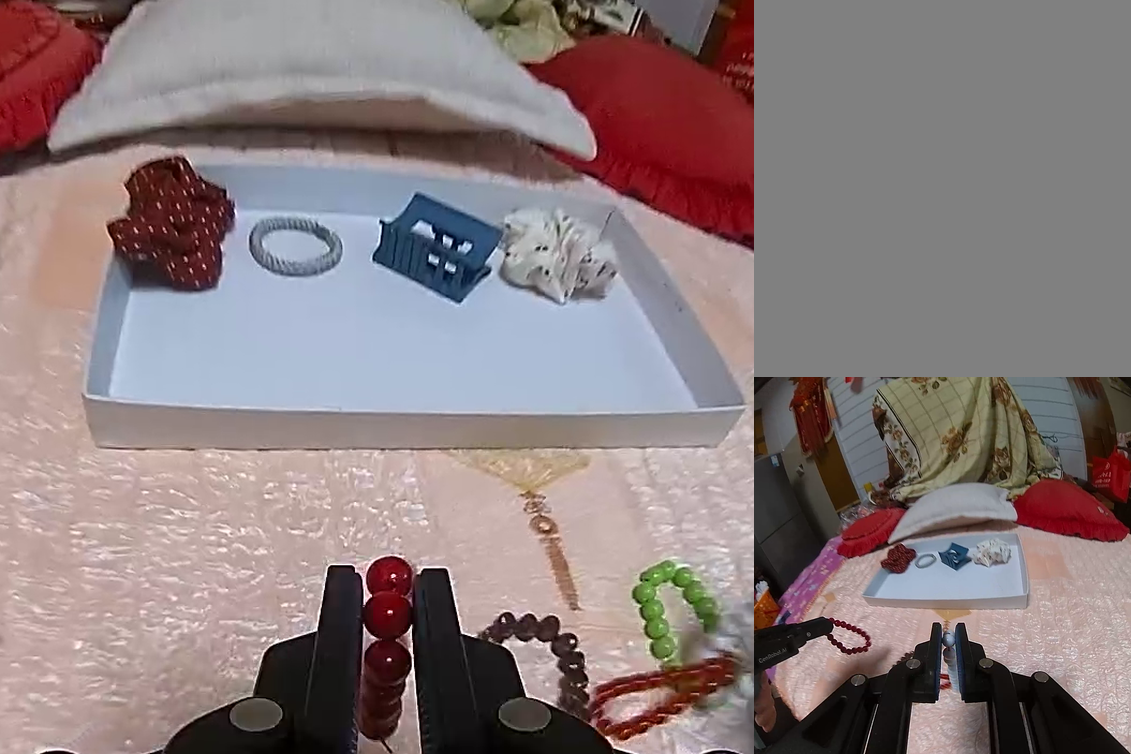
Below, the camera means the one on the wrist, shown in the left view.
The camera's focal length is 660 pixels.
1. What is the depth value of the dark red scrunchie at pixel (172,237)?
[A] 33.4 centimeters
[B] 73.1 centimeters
A
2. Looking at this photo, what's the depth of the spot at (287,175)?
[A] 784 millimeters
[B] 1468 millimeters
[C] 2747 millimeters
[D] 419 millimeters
D
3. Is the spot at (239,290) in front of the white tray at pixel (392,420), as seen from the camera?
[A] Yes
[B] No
B
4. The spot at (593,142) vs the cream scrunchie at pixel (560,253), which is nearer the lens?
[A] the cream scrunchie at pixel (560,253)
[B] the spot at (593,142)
A
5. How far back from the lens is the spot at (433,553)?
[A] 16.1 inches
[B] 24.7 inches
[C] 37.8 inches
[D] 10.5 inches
D
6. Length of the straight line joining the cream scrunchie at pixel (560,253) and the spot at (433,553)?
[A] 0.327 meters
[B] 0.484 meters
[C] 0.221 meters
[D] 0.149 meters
C
